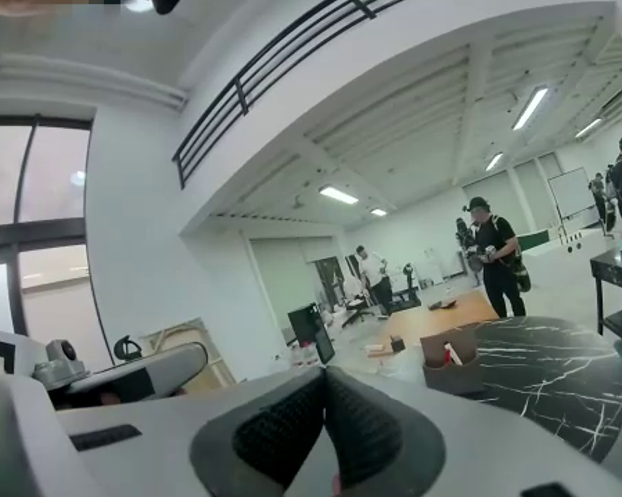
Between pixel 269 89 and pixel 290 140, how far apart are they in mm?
773

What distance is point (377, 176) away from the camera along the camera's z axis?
394.9 cm

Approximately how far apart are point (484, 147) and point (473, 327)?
16.488ft

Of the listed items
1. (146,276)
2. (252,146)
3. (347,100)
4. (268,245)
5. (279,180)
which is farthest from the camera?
(268,245)

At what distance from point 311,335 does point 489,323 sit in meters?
3.086

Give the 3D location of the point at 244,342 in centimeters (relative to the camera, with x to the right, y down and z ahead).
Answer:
(-105.3, 145.7, 302.4)

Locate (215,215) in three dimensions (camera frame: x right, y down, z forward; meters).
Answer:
(-1.612, -0.570, 3.390)

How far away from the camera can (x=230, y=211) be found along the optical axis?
3372 millimetres

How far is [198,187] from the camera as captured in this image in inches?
94.96

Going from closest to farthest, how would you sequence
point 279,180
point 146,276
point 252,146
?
1. point 252,146
2. point 146,276
3. point 279,180

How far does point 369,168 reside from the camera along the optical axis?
11.444 ft

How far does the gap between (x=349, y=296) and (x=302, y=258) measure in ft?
6.678

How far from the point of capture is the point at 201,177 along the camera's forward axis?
236.2 centimetres

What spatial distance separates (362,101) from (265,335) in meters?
3.601

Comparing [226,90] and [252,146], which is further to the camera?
[226,90]

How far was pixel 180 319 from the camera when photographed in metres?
2.440

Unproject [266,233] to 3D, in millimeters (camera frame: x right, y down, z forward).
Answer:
(-902, -313, 4238)

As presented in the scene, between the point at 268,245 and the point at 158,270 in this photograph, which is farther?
the point at 268,245

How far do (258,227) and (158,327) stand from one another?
251.0cm

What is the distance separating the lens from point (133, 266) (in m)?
2.205

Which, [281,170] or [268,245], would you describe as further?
[268,245]

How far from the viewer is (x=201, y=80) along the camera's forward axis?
9.236 feet

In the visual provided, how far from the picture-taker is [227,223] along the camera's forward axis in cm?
359.9
